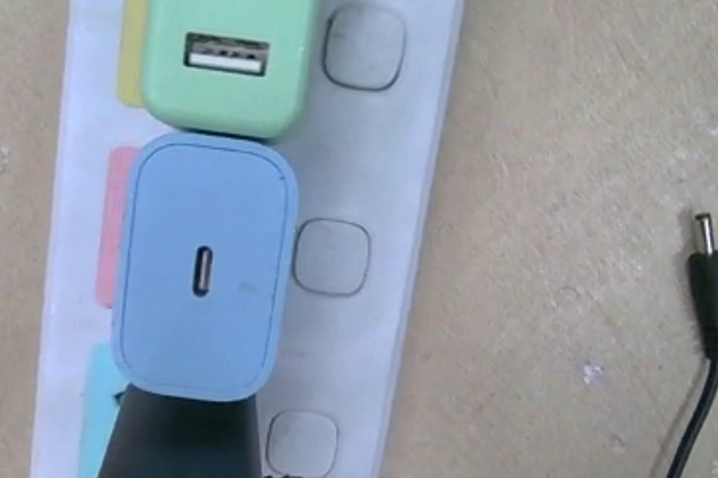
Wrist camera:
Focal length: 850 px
Could you estimate how far the blue adapter is from the camera in mm? Leave out the unit. Answer: 136
Would the blue adapter make it through a 40 mm-wide passage? Answer yes or no. Answer: yes
Measure longest side of the blue adapter. (in mm) Leave out the unit. Answer: 43
